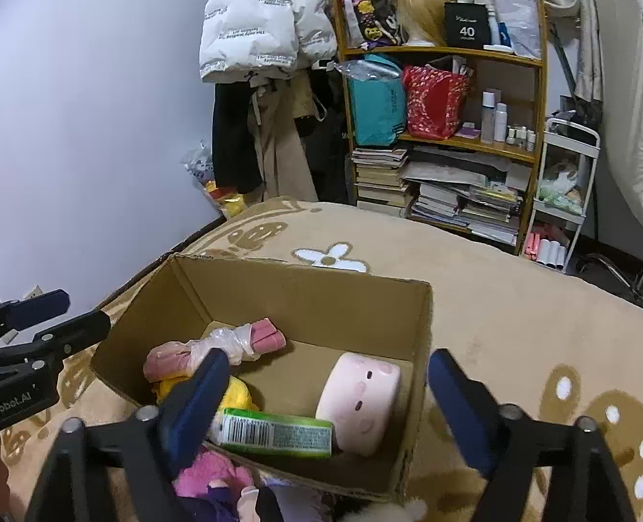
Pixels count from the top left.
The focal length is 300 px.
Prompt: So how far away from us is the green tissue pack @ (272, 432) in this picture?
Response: 15.9 cm

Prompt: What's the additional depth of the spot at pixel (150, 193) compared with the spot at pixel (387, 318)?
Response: 82.8 cm

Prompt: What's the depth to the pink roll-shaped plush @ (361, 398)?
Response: 19.2 cm

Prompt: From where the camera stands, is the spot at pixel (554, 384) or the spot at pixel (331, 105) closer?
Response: The spot at pixel (554, 384)

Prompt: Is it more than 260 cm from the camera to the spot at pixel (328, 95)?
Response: No

